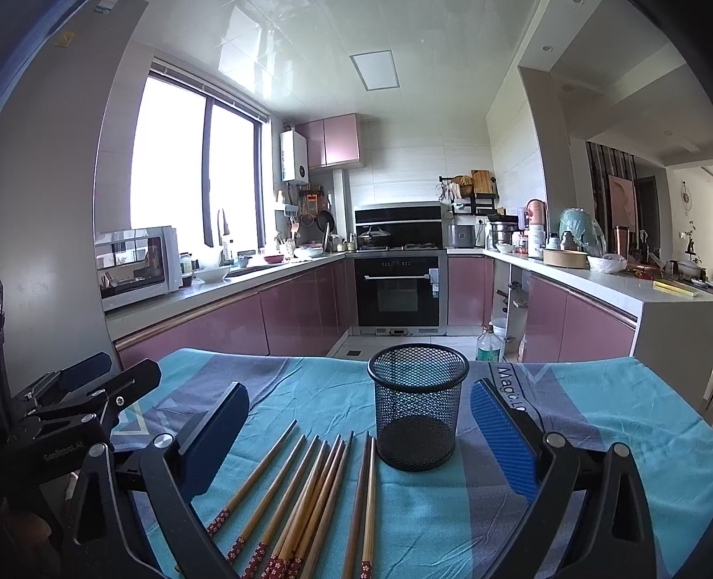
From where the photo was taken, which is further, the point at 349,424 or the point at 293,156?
the point at 293,156

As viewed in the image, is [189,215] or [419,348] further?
[189,215]

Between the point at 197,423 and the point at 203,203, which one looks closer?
the point at 197,423

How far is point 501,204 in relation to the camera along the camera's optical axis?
2352 millimetres

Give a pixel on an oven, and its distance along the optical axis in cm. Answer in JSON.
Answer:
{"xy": [396, 298], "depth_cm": 246.4}

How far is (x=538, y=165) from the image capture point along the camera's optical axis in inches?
53.09

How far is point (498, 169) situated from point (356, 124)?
1520 mm

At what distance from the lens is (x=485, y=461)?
214 millimetres

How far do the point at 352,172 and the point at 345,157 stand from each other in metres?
0.294

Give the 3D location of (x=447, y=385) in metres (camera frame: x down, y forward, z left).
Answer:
(0.058, 0.195, -0.067)

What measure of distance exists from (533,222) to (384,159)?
5.911ft

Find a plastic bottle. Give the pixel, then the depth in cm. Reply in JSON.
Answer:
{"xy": [488, 345], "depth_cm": 165.4}

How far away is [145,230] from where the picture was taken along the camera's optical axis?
0.695 m

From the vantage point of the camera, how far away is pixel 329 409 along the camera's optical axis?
0.330 meters

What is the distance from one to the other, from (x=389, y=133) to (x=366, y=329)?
213.1 cm

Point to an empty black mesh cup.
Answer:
(416, 408)

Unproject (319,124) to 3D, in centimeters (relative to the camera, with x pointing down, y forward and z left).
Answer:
(-195.9, 242.8, 41.5)

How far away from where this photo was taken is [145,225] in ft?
3.688

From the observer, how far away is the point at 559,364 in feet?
1.139

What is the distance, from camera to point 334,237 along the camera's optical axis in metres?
2.756
